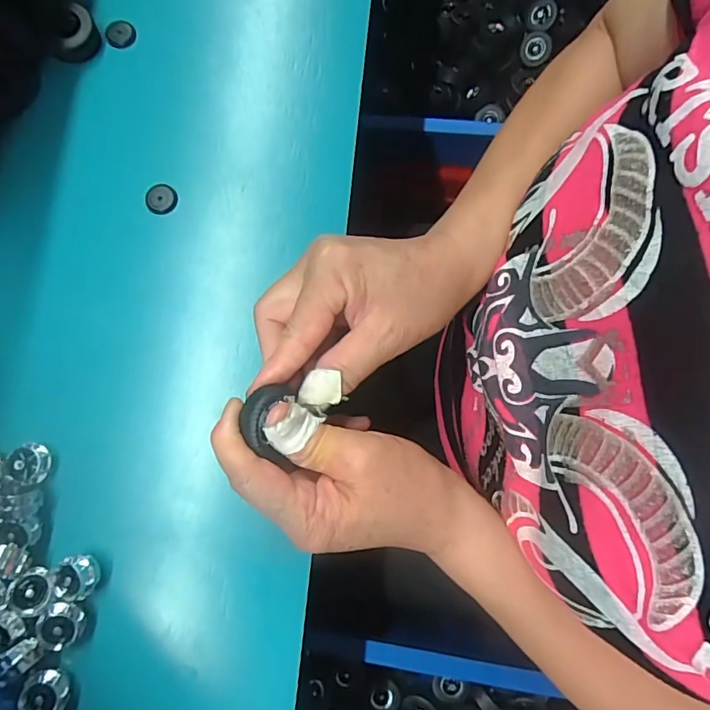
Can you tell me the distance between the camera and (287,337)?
0.243 metres

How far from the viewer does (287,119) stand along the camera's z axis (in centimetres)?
34.7

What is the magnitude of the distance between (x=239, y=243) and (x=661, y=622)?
0.296 m

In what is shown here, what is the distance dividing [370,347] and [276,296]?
0.194ft

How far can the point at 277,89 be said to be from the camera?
0.351 metres

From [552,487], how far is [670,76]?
6.79 inches

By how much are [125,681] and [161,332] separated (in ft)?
0.681

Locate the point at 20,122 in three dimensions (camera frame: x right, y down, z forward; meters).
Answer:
(-0.246, -0.171, 0.350)

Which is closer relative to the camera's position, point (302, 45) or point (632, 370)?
point (632, 370)

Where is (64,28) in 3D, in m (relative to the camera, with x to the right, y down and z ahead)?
(-0.214, -0.240, 0.350)

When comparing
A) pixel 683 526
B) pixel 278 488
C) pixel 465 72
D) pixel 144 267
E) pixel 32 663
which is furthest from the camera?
pixel 465 72

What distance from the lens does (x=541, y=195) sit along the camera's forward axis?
238mm

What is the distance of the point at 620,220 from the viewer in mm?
193

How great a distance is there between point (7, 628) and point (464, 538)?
259mm

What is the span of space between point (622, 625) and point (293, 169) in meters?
0.314

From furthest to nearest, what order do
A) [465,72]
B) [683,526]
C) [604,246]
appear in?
[465,72], [604,246], [683,526]

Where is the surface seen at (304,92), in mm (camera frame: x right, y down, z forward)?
(-36, -190, 348)

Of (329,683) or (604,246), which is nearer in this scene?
(604,246)

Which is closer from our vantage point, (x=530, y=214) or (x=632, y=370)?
(x=632, y=370)

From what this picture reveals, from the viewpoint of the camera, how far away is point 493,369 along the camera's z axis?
263 mm

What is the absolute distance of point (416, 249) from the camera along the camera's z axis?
0.814ft

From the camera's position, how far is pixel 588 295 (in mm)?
205

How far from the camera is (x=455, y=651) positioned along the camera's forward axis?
0.406 m
